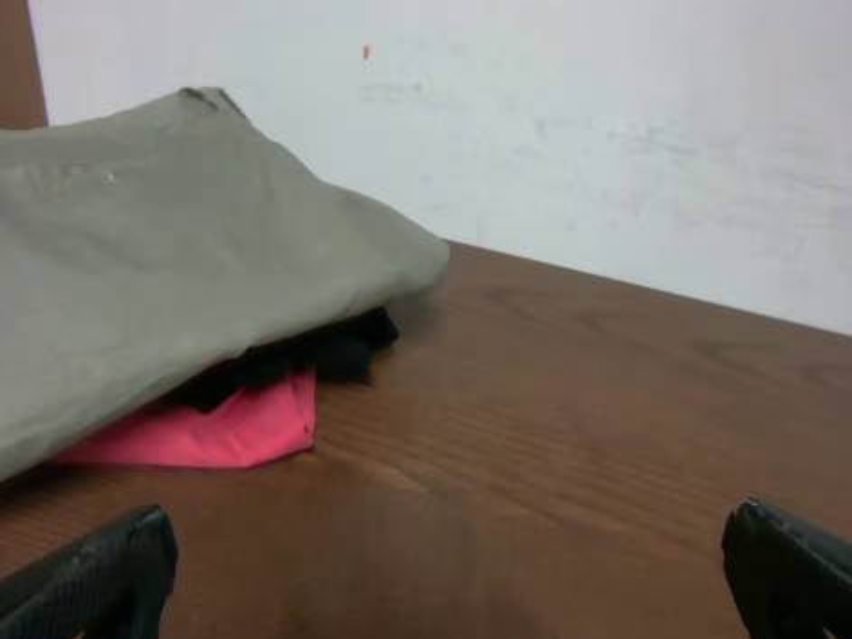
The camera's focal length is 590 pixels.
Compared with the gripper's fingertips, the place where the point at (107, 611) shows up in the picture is lower.
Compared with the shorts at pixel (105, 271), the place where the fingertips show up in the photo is lower.
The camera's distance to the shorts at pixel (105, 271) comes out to 0.286 m.
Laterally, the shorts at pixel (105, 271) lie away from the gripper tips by 0.169 m left.
